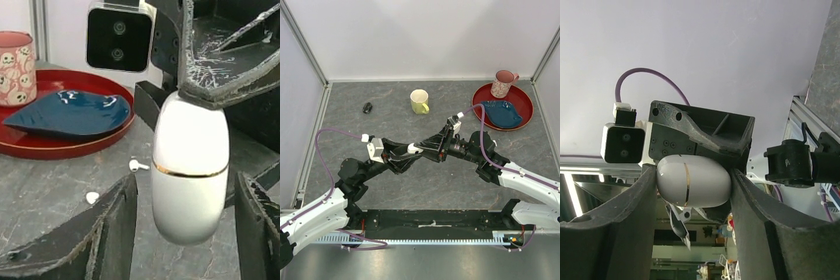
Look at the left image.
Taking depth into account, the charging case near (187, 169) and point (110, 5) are 171 mm apart.
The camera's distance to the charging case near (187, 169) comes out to 107 mm.
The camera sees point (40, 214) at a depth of 525 mm.
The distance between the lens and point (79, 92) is 751 mm.
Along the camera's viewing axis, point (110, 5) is 247 mm out.
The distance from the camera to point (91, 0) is 870 mm.
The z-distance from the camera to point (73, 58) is 975 mm.
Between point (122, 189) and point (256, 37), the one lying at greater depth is point (256, 37).
